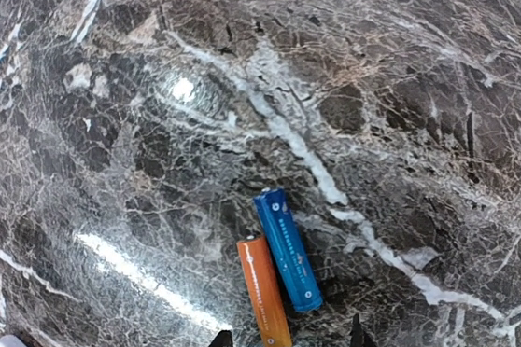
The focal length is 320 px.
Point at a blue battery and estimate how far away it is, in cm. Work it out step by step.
Position in the image: (274, 214)
Endpoints: (266, 189), (309, 310)
Size in the image = sqrt((309 - 266)**2 + (310 - 189)**2) = 128 px
Physical size ~ 4.3 cm
Distance = focal length * physical size / size in the image = 320 * 4.3 / 128 = 10.8 cm
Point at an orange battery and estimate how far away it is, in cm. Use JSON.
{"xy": [260, 275], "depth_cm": 10.3}
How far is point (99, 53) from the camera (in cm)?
11.1
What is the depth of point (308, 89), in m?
0.108
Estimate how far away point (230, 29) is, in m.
0.109
